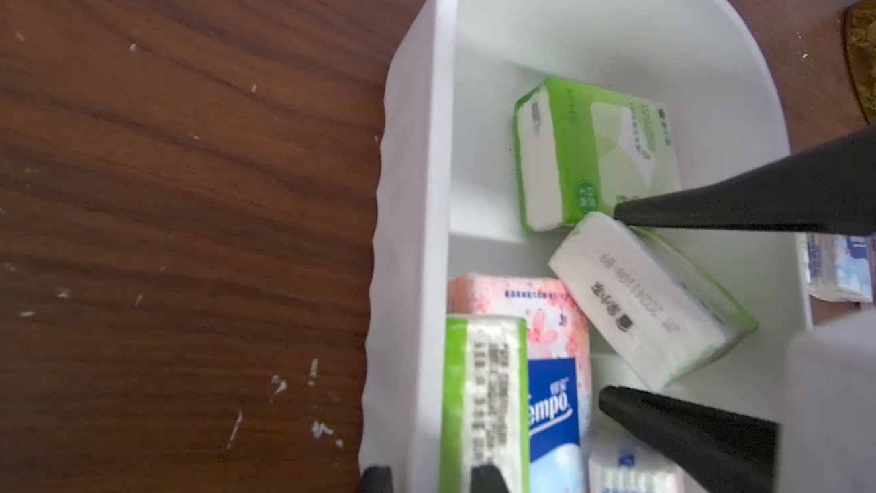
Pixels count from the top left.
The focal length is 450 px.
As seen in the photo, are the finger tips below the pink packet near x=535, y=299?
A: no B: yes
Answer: B
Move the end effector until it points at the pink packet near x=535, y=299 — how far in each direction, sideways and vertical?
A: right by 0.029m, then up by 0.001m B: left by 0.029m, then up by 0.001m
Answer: A
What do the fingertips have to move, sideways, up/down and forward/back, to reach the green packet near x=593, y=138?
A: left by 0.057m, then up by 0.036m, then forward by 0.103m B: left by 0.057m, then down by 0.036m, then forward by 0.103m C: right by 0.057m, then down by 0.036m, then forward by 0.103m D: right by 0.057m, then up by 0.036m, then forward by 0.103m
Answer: D
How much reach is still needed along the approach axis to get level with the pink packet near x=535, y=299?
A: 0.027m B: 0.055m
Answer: B
